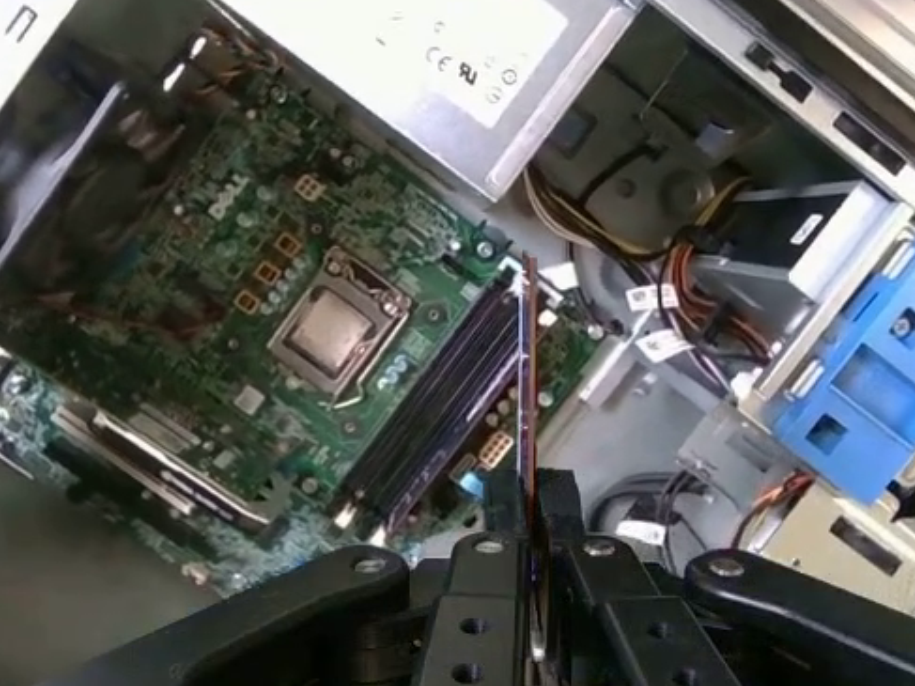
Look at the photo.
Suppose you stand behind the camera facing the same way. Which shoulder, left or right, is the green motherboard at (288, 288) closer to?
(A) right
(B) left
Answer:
(B)
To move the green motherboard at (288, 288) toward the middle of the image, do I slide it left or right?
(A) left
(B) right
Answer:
(B)
